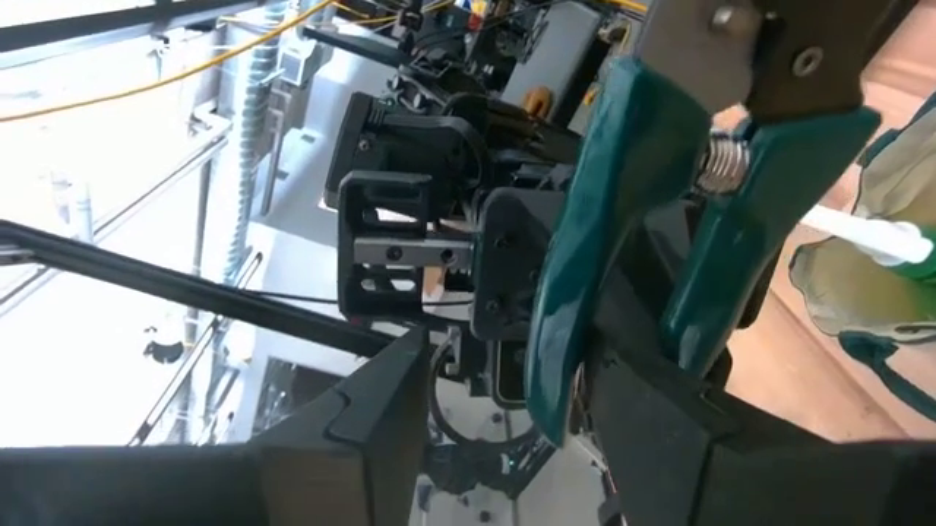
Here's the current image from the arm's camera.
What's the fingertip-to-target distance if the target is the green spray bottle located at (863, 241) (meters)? 0.269 metres.
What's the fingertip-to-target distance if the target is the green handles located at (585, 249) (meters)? 0.029 metres.
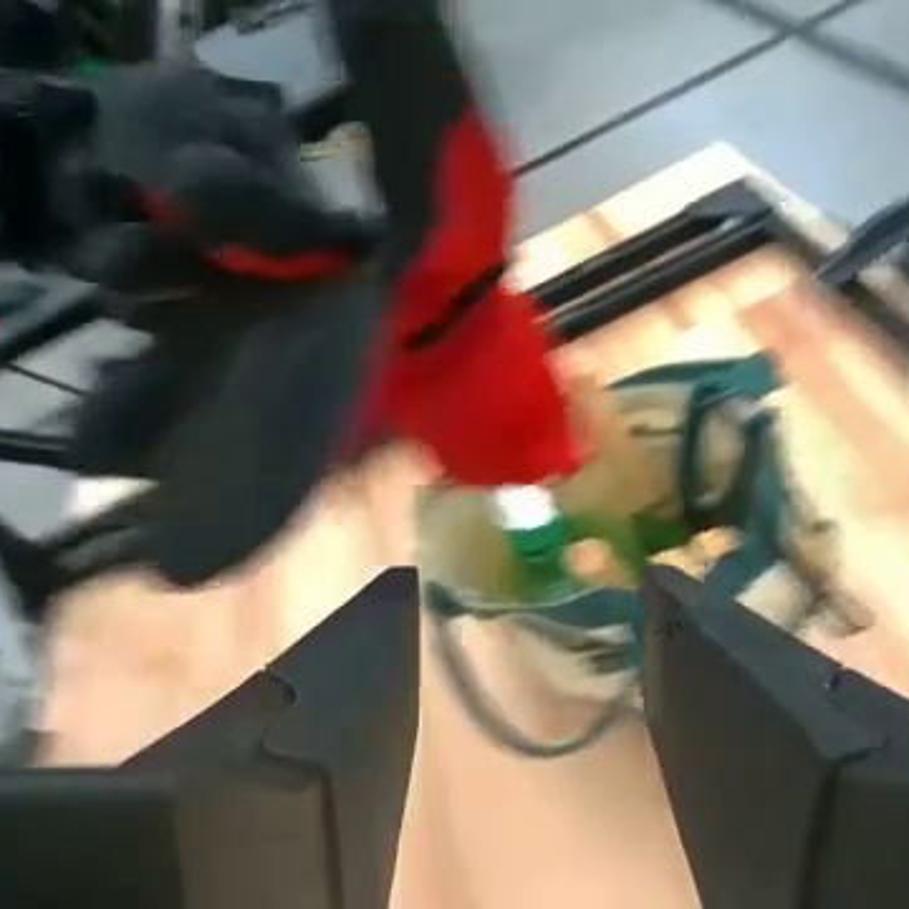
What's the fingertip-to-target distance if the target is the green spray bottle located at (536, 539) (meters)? 0.319 metres.
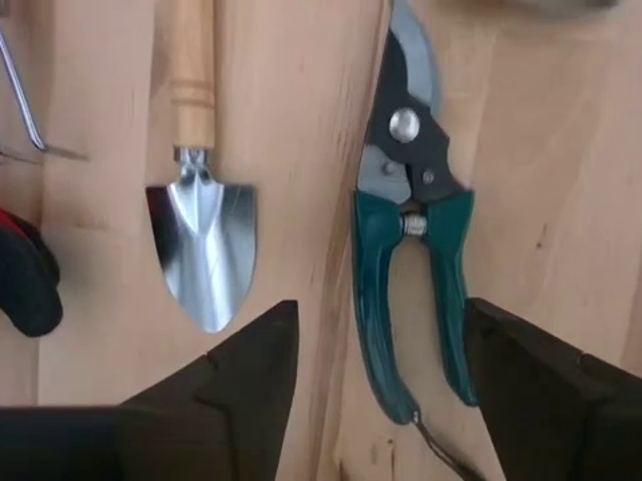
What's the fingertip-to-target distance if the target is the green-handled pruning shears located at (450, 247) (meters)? 0.074 metres.
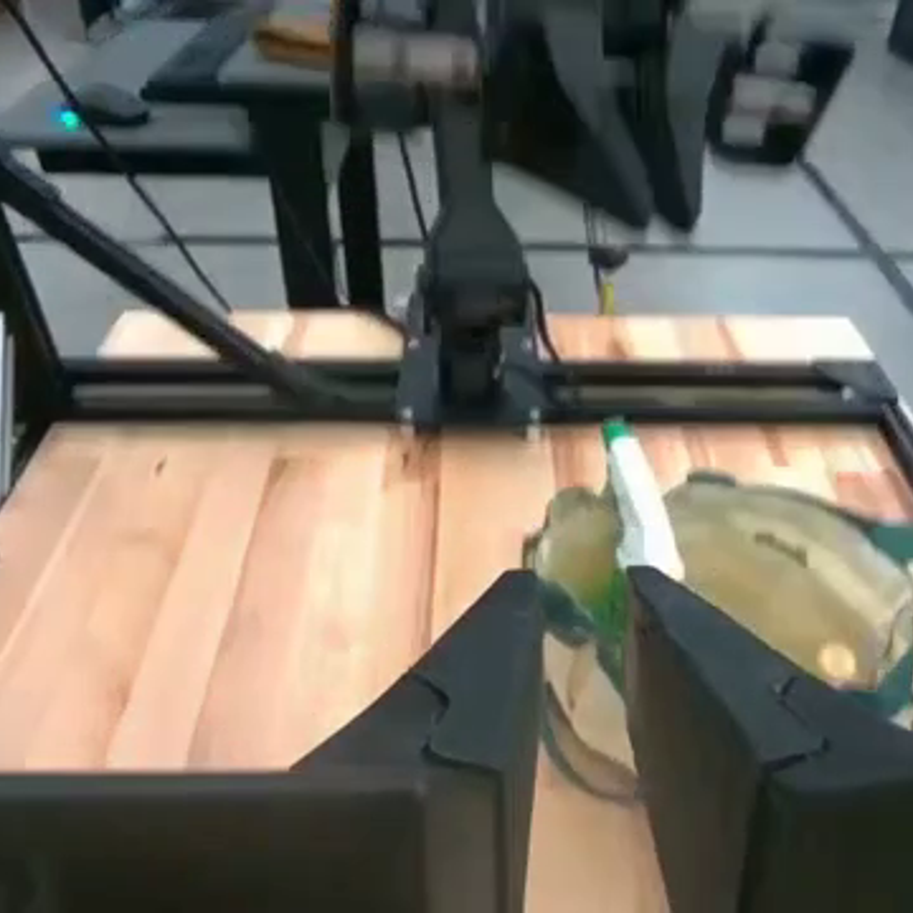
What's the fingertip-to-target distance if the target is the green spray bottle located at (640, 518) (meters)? 0.309 metres.
